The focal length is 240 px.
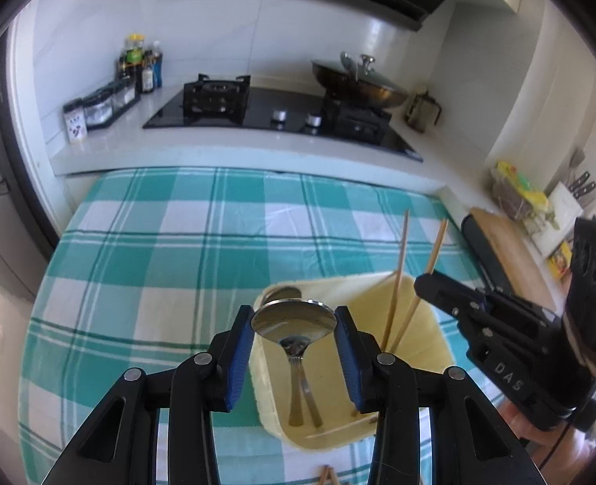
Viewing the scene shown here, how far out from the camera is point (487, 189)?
0.67 m

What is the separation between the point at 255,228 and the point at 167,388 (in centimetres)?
33.0

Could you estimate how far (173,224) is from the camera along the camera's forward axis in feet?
1.16

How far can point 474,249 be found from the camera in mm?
459

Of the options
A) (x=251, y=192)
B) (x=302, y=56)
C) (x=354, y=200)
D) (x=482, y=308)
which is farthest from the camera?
(x=302, y=56)

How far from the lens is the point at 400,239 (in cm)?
44.8

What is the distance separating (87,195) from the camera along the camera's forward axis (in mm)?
348

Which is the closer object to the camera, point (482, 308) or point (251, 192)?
point (482, 308)

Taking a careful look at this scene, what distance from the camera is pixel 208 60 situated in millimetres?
691

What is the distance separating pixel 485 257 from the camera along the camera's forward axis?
42.4 cm

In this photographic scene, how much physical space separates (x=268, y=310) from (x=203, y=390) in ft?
0.16

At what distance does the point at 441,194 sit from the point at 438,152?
0.30 m

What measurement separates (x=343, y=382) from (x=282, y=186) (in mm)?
355

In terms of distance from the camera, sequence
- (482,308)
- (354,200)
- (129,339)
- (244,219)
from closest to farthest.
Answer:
(482,308)
(129,339)
(244,219)
(354,200)

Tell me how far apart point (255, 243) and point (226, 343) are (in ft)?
0.94

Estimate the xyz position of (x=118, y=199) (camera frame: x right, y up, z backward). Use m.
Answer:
(-0.335, 0.084, -0.358)

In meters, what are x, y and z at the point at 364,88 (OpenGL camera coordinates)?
(0.174, 0.401, -0.522)

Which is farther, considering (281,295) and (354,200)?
(354,200)

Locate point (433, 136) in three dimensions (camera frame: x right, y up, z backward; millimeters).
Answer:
(579, 457, -850)

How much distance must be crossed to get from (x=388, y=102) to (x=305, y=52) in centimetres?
43.3

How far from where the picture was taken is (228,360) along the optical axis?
0.08 m

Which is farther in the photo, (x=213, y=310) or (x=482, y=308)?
(x=213, y=310)

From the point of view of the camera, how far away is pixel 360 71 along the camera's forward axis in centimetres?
54.3
